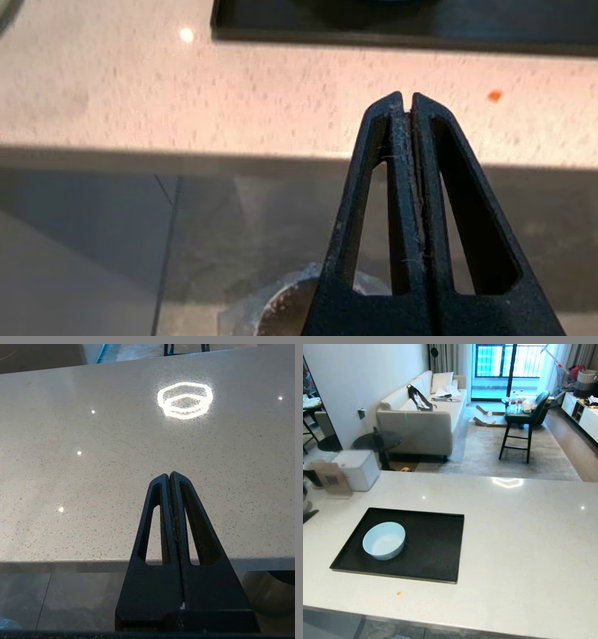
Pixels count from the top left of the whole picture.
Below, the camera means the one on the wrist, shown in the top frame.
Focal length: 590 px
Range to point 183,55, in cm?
I'd estimate 44.7cm.

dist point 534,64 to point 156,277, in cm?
My estimate is 80.1cm.

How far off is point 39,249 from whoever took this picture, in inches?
Roughly 25.0in from the viewpoint.

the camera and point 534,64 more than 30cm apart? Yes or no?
yes

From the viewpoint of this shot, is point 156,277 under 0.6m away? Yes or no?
no

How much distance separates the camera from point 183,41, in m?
Roughly 0.453m from the viewpoint.

